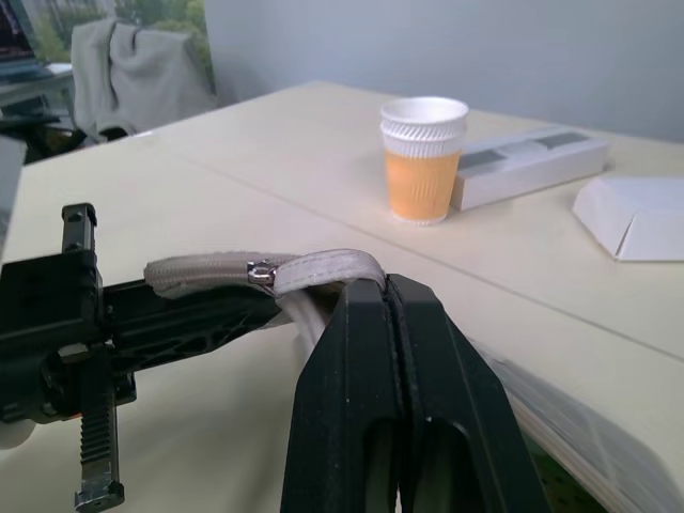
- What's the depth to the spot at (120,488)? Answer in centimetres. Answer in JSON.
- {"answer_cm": 12.4}
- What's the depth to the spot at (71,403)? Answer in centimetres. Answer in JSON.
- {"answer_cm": 13.9}
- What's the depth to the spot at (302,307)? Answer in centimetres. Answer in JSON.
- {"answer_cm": 10.3}
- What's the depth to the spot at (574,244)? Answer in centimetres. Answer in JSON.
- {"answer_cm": 33.8}
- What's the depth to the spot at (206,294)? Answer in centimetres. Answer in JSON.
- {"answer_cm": 14.7}
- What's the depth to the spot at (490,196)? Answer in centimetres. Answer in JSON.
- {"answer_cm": 40.1}
